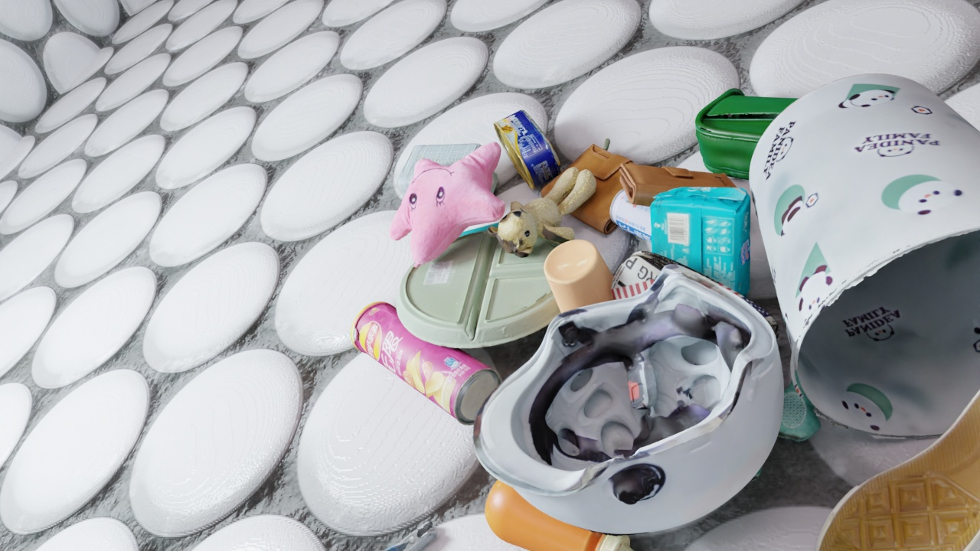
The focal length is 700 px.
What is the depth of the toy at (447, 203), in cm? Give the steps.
Edges: (389, 232), (497, 166)
Real size: about 16.0 cm
Apparent size = sqrt((497 - 389)^2 + (232 - 166)^2) = 127 px
Depth = focal length * real size / apparent size = 700 * 16.0 / 127 = 88.2 cm
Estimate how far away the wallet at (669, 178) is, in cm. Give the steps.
Edges: (620, 174), (735, 186)
Real size: about 13.4 cm
Apparent size = sqrt((735 - 620)^2 + (186 - 174)^2) = 116 px
Depth = focal length * real size / apparent size = 700 * 13.4 / 116 = 80.9 cm
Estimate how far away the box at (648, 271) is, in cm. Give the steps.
Edges: (611, 284), (777, 321)
Real size: about 16.8 cm
Apparent size = sqrt((777 - 611)^2 + (321 - 284)^2) = 170 px
Depth = focal length * real size / apparent size = 700 * 16.8 / 170 = 69.2 cm
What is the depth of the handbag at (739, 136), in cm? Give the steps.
Edges: (707, 168), (795, 99)
Real size: about 13.6 cm
Apparent size = sqrt((795 - 707)^2 + (168 - 99)^2) = 112 px
Depth = focal length * real size / apparent size = 700 * 13.6 / 112 = 85.0 cm
